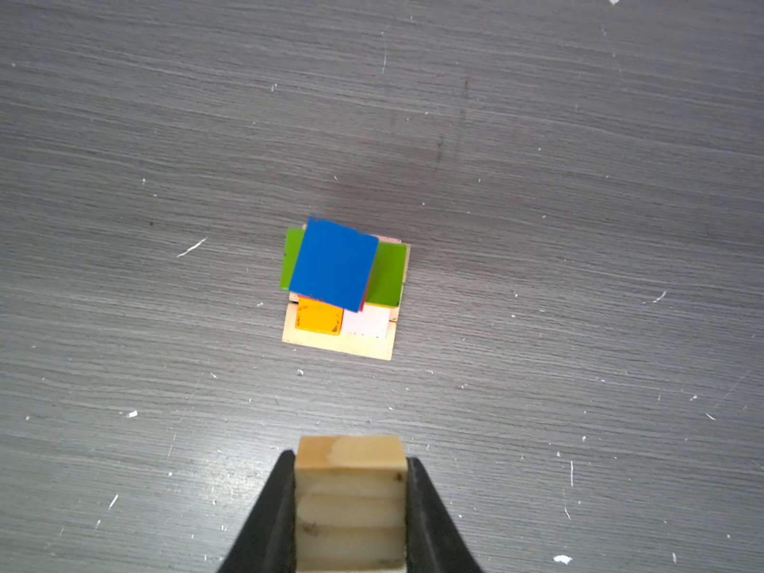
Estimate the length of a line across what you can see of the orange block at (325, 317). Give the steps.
Physical size: about 2.9 cm
Edges: (297, 312), (342, 321)
Apparent size = sqrt((342 - 297)^2 + (321 - 312)^2) = 46 px
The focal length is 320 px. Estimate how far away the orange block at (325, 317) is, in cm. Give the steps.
Depth = focal length * physical size / apparent size = 320 * 2.9 / 46 = 20.2 cm
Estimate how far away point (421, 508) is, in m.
0.071
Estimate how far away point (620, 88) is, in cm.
24.0
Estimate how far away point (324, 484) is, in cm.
8.4
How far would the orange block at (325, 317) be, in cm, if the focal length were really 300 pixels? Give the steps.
Depth = focal length * physical size / apparent size = 300 * 2.9 / 46 = 18.9 cm
